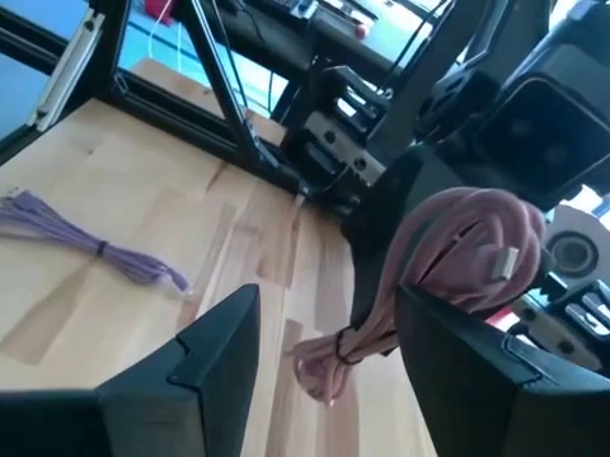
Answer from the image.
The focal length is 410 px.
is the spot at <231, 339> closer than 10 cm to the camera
yes
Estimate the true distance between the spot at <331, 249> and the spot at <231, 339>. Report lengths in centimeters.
48.8 cm
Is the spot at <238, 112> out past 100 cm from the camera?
no
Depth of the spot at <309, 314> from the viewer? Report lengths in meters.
0.456 m
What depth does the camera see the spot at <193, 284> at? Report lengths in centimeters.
40.8 cm
